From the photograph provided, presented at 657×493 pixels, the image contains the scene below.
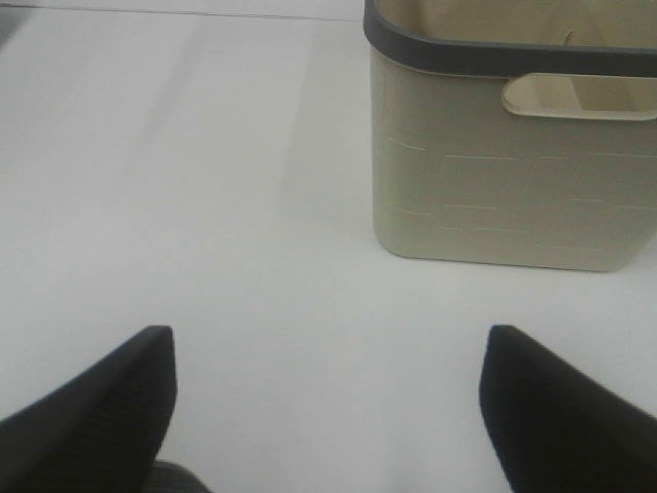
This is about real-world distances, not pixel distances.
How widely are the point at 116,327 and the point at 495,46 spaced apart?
322 mm

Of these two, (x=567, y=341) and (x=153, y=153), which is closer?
(x=567, y=341)

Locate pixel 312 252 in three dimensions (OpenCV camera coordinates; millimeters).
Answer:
(-14, 20, 434)

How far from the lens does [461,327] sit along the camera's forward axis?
388mm

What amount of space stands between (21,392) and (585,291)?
1.388ft

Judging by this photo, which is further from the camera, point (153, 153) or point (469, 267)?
point (153, 153)

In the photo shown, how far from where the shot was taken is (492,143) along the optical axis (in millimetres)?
310

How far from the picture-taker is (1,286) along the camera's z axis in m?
0.413

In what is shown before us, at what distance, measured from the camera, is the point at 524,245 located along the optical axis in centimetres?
39.3

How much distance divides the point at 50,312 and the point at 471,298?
326mm

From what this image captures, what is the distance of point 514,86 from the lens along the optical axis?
30.0cm

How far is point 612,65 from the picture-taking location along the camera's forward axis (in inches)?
10.39

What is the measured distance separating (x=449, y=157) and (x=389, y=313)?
135 millimetres

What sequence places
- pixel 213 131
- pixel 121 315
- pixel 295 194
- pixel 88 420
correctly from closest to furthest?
pixel 88 420
pixel 121 315
pixel 295 194
pixel 213 131

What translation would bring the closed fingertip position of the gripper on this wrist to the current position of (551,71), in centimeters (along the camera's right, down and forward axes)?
(11.5, -11.2, 14.7)

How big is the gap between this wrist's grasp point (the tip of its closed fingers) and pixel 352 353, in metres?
0.262

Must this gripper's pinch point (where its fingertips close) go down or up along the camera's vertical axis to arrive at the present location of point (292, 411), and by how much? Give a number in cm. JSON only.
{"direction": "down", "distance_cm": 9.2}

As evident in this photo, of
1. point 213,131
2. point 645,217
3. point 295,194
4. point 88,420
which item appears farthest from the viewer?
point 213,131

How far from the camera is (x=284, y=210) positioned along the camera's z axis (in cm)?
46.4

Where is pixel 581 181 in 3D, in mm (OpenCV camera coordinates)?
(161, -30, 329)

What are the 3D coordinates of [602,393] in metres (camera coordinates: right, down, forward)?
(0.047, 0.028, 0.089)

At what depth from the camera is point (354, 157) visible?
1.662ft

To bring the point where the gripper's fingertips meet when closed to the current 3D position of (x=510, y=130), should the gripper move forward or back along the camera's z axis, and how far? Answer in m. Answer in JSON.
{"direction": "forward", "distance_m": 0.181}

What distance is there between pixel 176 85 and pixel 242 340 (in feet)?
1.083

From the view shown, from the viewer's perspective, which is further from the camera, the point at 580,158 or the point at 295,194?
the point at 295,194

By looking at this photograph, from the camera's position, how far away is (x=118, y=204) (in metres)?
0.467
